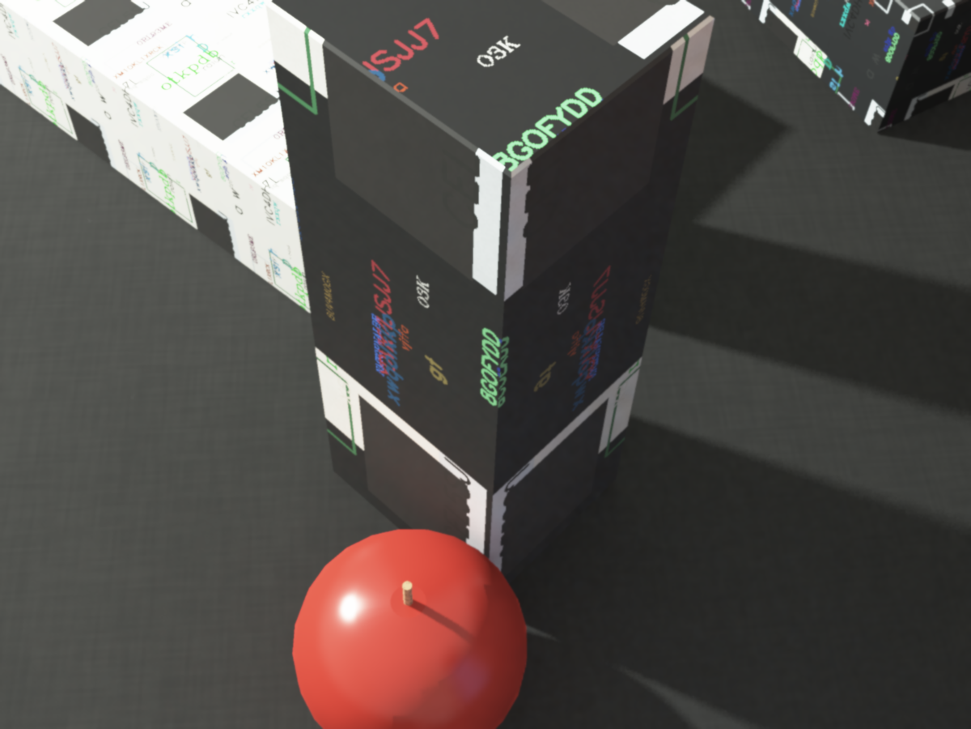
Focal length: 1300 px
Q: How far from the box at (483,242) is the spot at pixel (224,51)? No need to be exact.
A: About 24 cm
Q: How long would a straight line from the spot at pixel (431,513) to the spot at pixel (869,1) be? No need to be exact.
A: About 28 cm
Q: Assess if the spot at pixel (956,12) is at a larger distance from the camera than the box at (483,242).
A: Yes
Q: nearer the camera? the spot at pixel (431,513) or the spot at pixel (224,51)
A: The spot at pixel (431,513)
